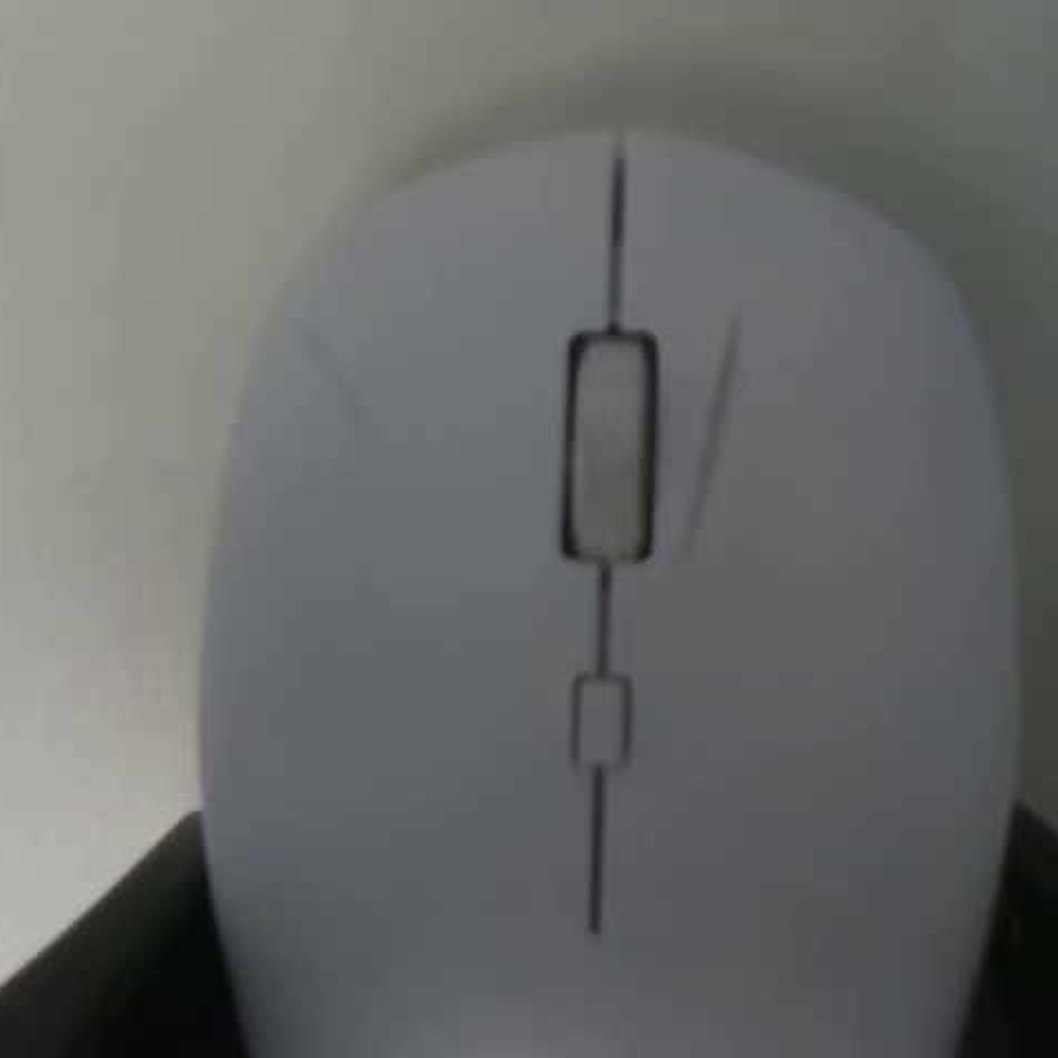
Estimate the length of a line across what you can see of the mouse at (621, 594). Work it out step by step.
True size ≈ 6.0 cm
Edges: (210, 594), (1012, 594)
Size in the image = 1012 − 210 = 802 px
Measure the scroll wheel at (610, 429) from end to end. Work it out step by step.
True size ≈ 1.7 cm
Edges: (606, 563), (613, 336)
Size in the image = √((613 − 606)² + (563 − 336)²) = 227 px
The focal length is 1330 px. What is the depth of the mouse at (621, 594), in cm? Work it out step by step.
Depth = focal length × true size / size in the image = 1330 × 6.0 / 802 = 10.0 cm
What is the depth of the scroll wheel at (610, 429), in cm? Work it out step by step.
Depth = focal length × true size / size in the image = 1330 × 1.7 / 227 = 10.0 cm
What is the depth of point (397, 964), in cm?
9.6
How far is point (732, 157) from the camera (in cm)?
10.2
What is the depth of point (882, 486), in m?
0.098
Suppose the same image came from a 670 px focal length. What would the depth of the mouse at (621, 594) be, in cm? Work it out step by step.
Depth = focal length × true size / size in the image = 670 × 6.0 / 802 = 5.0 cm
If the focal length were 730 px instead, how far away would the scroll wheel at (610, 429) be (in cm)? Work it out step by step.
Depth = focal length × true size / size in the image = 730 × 1.7 / 227 = 5.5 cm
